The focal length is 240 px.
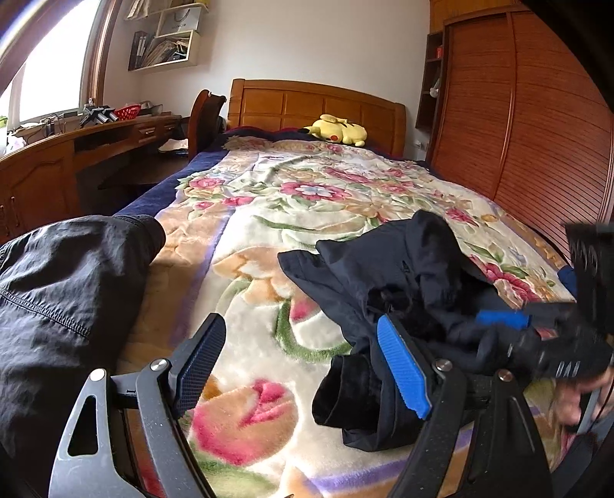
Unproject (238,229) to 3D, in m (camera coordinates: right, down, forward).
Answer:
(-0.113, -0.051, 0.416)

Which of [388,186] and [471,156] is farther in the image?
[471,156]

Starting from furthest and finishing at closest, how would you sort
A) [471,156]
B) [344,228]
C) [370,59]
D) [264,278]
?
[370,59] → [471,156] → [344,228] → [264,278]

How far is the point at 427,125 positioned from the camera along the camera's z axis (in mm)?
1547

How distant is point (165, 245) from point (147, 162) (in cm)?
113.7

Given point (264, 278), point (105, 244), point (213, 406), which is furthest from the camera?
point (264, 278)

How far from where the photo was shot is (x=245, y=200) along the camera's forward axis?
53.8 centimetres

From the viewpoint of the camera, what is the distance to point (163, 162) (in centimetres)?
107.5

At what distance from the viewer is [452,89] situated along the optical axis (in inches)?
43.13

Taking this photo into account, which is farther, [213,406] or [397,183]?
[397,183]

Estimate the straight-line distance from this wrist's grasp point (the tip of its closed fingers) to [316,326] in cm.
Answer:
12.9

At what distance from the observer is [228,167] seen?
0.830 metres

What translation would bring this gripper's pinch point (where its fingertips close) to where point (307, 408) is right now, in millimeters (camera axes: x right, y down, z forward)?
(5, 89, 36)

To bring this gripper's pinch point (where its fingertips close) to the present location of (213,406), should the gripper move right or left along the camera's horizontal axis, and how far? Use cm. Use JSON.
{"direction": "left", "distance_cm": 7.1}

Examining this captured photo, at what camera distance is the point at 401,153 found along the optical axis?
1.690m

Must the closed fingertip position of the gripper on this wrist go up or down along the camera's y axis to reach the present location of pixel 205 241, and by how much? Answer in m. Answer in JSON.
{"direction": "up", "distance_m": 0.061}

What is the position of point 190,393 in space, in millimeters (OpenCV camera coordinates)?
(-40, 49, 69)

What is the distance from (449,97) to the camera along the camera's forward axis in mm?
1140

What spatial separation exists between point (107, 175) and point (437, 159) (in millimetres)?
2100

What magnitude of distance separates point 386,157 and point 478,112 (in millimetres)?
769

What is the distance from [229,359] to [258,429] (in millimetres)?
76

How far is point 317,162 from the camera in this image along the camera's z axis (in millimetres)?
1057

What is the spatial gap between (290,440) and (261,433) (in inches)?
0.85

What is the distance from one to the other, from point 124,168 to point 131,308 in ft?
4.323

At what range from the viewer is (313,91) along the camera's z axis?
146.2 cm

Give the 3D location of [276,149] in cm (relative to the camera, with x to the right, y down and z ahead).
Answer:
(-14.5, -63.0, 127.2)

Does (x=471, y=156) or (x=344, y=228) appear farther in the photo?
(x=471, y=156)
